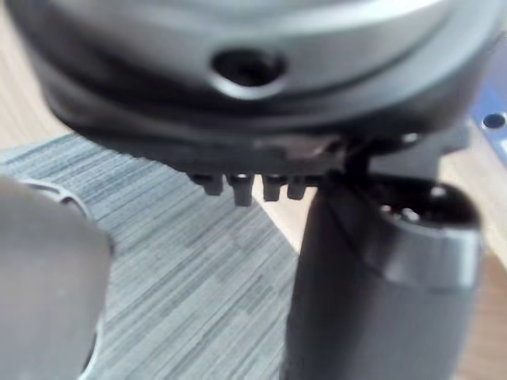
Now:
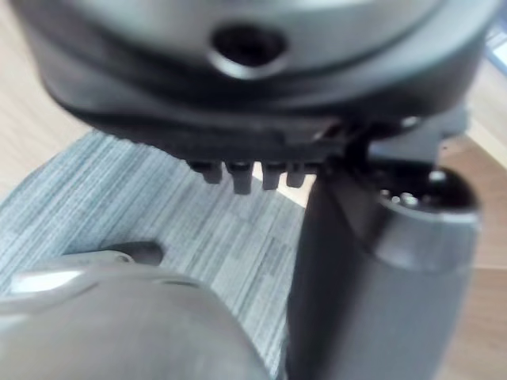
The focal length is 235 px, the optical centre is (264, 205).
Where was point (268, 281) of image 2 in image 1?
[243, 318]
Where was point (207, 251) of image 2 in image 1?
[195, 263]
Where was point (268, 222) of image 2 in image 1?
[263, 257]
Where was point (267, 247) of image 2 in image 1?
[253, 282]
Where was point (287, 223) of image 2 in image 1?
[280, 265]
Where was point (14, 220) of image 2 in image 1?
[37, 168]
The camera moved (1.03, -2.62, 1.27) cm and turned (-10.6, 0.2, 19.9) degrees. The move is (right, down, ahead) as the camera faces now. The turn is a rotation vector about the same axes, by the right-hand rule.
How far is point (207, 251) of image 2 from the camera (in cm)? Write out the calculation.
Same point in image 1: (195, 263)
Lens distortion: small
Corrected for the turn = (195, 263) rotated by (10.6, -0.2, -19.9) degrees = (212, 239)
Disparity in y = 239 - 251 = -12 px
Pixels from centre = 239 - 205 = 34 px
Depth = (focal length · move down - pixels from centre · move ahead) / disparity = (235 · (-2.62) - 34 · 1.27) / (-12) = (-615.7 - 43.18) / (-12) = -658.88 / (-12) = 54.9 cm
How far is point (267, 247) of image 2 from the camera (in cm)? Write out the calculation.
Same point in image 1: (253, 282)
Lens distortion: small
Corrected for the turn = (253, 282) rotated by (10.6, -0.2, -19.9) degrees = (271, 236)
Disparity in y = 236 - 247 = -11 px
Pixels from centre = 236 - 205 = 31 px
Depth = (focal length · move down - pixels from centre · move ahead) / disparity = (235 · (-2.62) - 31 · 1.27) / (-11) = (-615.7 - 39.37) / (-11) = -655.07 / (-11) = 59.6 cm
